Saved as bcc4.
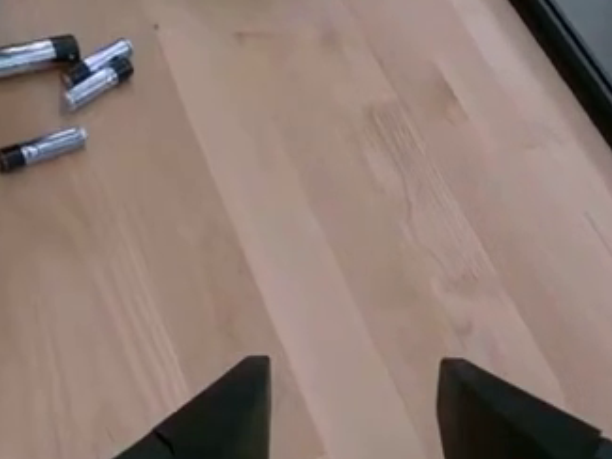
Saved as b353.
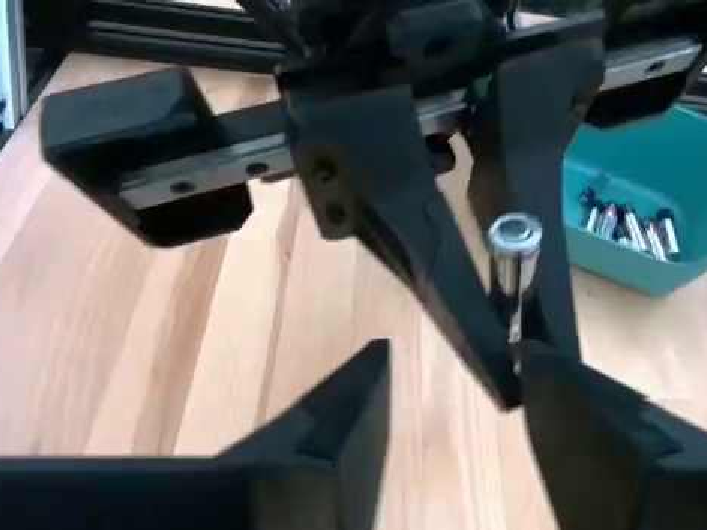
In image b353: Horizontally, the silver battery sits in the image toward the right.
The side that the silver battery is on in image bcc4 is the left.
